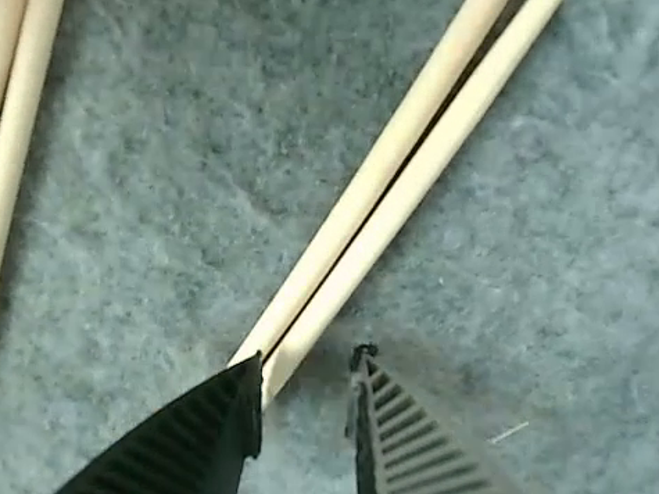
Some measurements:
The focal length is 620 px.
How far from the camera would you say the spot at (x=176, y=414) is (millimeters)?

The camera is 107 mm from the spot at (x=176, y=414).

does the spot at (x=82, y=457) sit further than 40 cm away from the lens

no

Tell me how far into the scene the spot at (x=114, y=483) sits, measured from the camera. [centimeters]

Around 9.0 cm.

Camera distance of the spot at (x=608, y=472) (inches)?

5.1 in or so.

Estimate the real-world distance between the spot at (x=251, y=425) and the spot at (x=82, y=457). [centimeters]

About 5.2 cm.

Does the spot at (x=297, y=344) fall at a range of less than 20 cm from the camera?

yes

